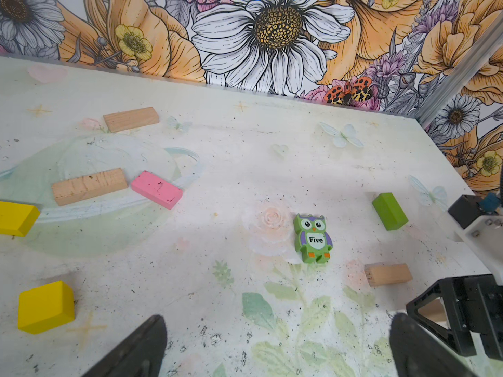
does the pink bar at (157, 188) fall within 13 cm of gripper tips
Return a boolean.
False
How far does the lime-green bar at (389, 211) sit to either side of the jaws?
That's 20.5 cm right.
The gripper tips — how far from the yellow block at (45, 306)?
Roughly 23.9 cm.
How far ahead along the tool axis is the lime-green bar at (389, 211) from the TCP?
Around 30.2 cm forward.
